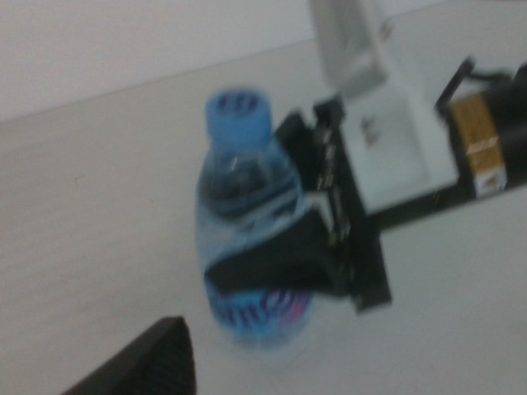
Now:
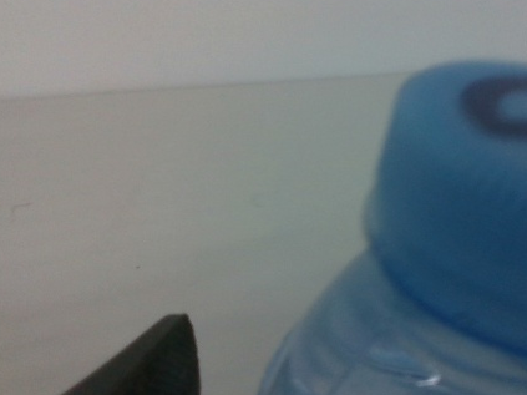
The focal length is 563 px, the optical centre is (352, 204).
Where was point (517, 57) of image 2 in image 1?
[400, 2]
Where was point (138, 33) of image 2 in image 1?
[117, 52]
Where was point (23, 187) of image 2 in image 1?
[75, 170]
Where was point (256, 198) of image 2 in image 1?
hidden
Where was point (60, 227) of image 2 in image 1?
[103, 189]
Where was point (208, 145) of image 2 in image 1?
[178, 121]
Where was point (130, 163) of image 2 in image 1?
[133, 143]
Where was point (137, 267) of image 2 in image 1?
[151, 204]
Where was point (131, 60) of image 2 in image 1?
[116, 70]
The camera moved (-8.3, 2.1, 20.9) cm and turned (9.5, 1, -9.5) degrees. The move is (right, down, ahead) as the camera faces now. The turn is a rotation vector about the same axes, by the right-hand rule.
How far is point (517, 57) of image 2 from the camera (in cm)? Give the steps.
Same point in image 1: (400, 2)
Lens distortion: small
With the camera's turn undone = (400, 2) rotated by (-9.5, -1, 9.5) degrees = (412, 111)
Shift in x = 412 - 517 = -105 px
Pixels from centre = 412 - 352 = 60 px
Depth = (focal length * move right - pixels from centre * move ahead) / shift = (563 * (-8.3) - 60 * 20.9) / (-105) = (-4672.9 - 1254) / (-105) = -5926.9 / (-105) = 56.4 cm
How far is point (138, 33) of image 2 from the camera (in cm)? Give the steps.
Same point in image 1: (117, 52)
Lens distortion: small
With the camera's turn undone = (117, 52) rotated by (-9.5, -1, 9.5) degrees = (134, 112)
Shift in y = 112 - 33 = 79 px
Pixels from centre = 112 - 204 = -92 px
Depth = (focal length * move down - pixels from centre * move ahead) / shift = (563 * 2.1 - (-92) * 20.9) / 79 = (1182.3 - (-1922.8)) / 79 = 3105.1 / 79 = 39.3 cm
